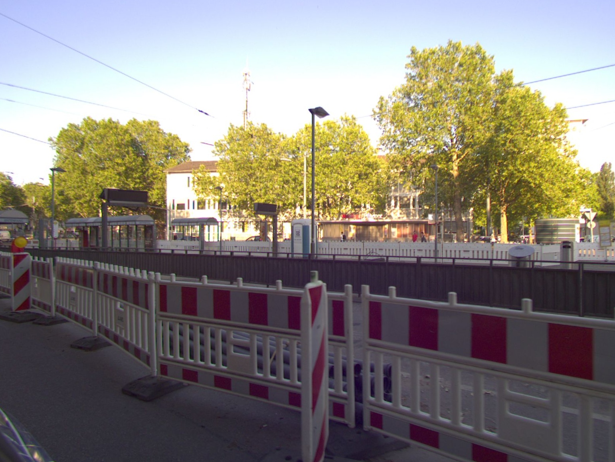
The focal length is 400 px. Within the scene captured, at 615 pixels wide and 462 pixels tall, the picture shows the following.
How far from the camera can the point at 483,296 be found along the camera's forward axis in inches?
286

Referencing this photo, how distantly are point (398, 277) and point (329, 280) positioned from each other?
180cm

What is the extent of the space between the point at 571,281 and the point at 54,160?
77.8 metres

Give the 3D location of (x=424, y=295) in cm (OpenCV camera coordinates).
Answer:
(237, 127, 794)

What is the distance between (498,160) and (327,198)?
22.3 meters

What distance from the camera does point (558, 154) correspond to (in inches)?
1557

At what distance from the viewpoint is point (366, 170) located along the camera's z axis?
52492 mm

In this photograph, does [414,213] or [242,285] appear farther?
[414,213]

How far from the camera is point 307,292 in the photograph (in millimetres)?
9802

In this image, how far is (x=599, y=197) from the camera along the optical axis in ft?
198

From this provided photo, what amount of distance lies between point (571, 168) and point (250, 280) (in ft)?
130

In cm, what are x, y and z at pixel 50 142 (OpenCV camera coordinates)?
(-4350, -1455, 7027)

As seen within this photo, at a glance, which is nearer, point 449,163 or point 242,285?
point 242,285

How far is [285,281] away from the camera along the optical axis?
10267mm

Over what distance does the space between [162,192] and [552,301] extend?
7919 centimetres

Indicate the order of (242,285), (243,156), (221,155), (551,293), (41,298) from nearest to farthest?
(551,293)
(41,298)
(242,285)
(243,156)
(221,155)

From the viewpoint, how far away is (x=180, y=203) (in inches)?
2715

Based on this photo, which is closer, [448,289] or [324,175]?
[448,289]

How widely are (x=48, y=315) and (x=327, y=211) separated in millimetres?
48810

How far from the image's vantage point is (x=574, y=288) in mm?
6327

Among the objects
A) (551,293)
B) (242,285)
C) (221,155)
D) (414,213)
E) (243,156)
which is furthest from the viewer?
(414,213)

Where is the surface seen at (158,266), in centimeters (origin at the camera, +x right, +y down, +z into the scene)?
(-497, 116, 1362)

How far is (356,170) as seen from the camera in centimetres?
5168
